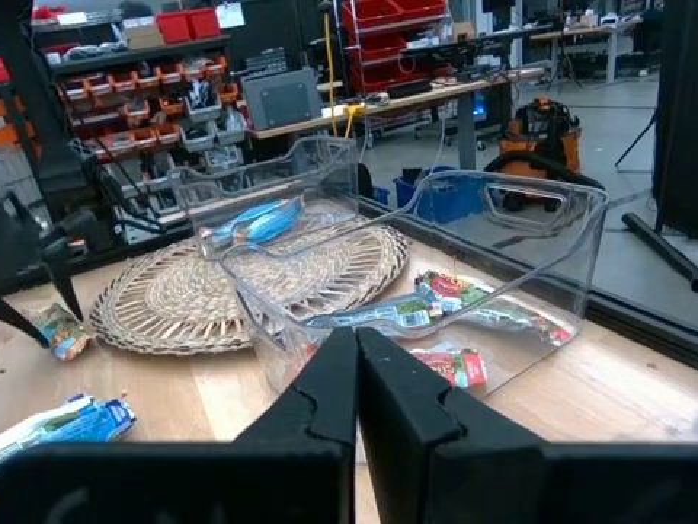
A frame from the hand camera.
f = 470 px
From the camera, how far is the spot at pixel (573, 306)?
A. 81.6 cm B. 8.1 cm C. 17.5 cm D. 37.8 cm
D.
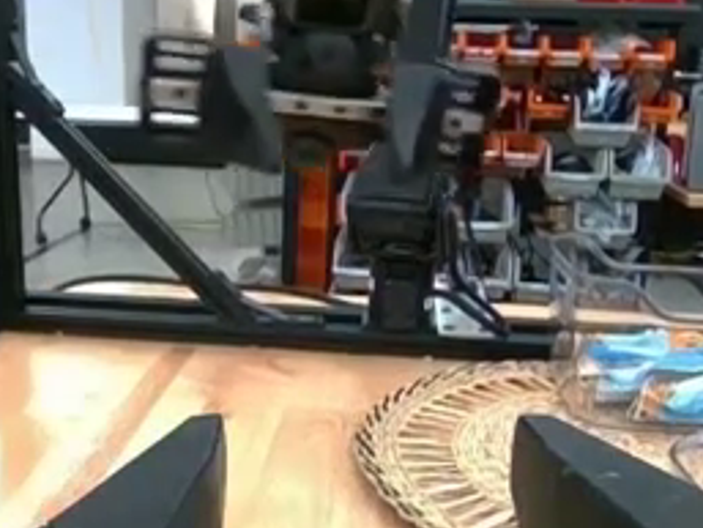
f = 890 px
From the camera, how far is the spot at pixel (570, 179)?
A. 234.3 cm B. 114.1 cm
A.
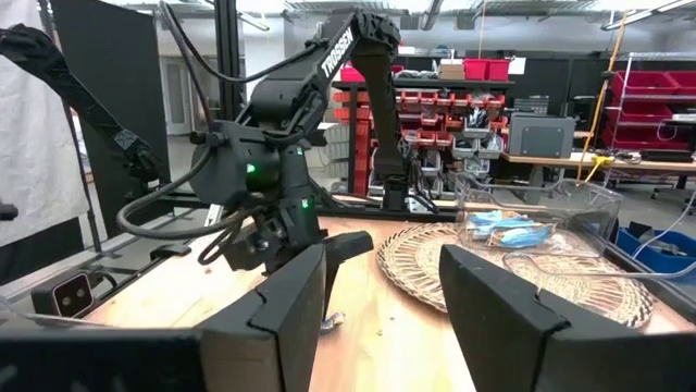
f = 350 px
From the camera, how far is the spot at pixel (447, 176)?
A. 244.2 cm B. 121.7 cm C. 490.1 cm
A.
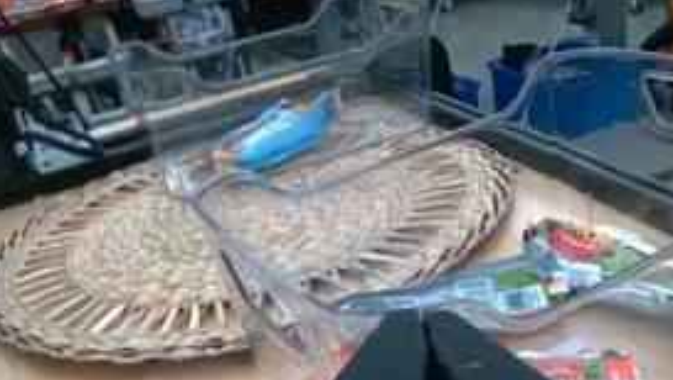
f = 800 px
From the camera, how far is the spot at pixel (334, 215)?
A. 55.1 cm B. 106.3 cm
A.
